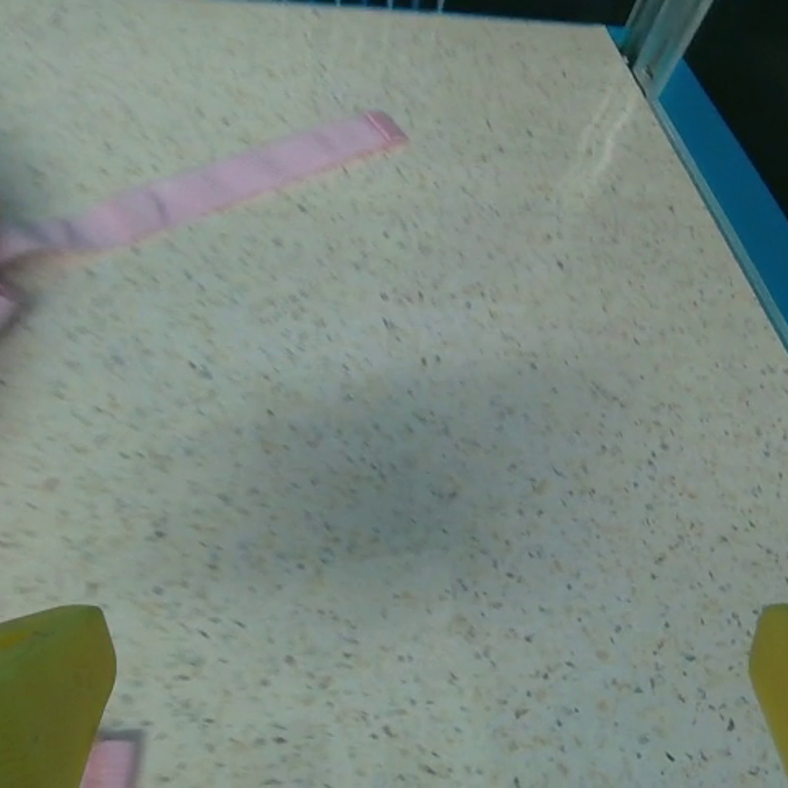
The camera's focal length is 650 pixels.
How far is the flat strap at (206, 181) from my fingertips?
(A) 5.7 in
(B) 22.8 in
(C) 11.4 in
C

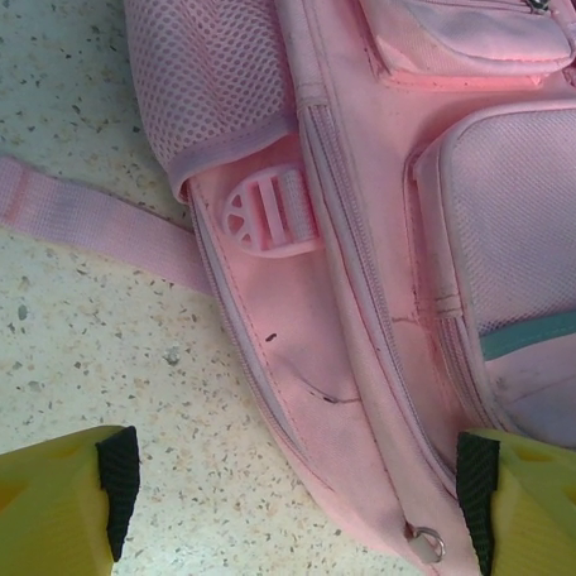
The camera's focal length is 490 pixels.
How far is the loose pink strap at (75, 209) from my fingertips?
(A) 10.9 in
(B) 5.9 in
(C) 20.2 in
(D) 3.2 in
B

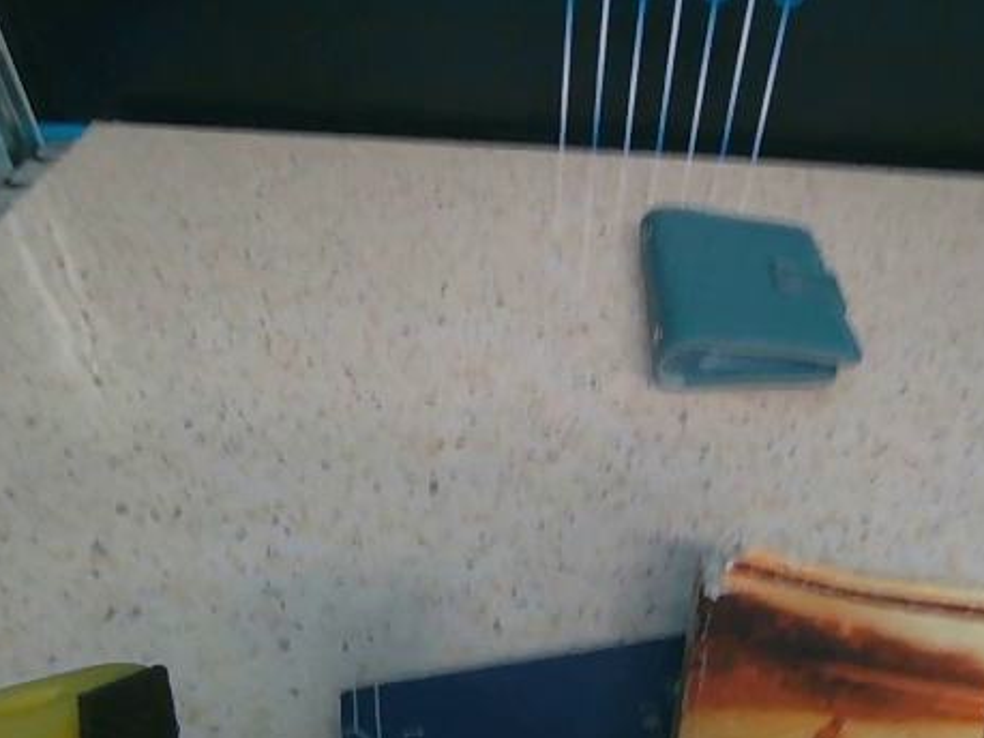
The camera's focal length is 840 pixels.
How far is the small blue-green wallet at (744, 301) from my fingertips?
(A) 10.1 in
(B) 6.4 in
A

